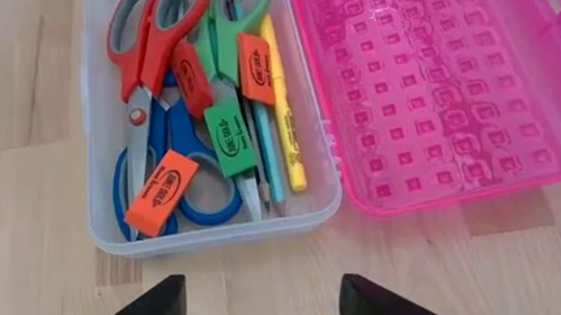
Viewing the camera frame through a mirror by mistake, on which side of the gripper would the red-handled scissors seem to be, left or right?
right
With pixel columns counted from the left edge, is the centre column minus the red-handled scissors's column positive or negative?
positive
